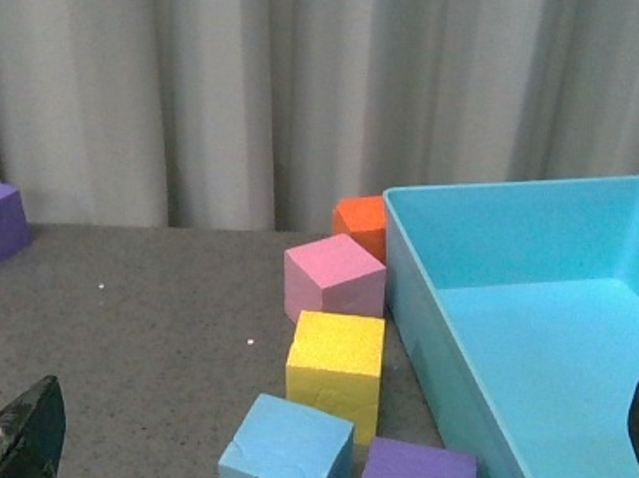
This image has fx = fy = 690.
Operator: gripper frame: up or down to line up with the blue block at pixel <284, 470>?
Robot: Down.
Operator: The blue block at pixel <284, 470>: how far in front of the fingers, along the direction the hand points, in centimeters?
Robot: 18 centimeters.
